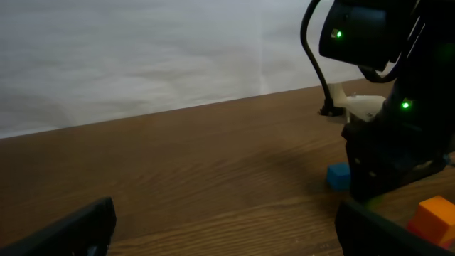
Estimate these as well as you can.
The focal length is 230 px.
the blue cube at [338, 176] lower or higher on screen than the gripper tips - Higher
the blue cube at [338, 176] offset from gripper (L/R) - Right 15.2 cm
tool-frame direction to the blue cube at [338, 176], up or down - Down
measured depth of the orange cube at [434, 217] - 22.2 cm
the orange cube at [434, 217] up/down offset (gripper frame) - Down 10.2 cm
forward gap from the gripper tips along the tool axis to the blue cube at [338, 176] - 20.0 cm
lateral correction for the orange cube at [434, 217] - Right 20.0 cm
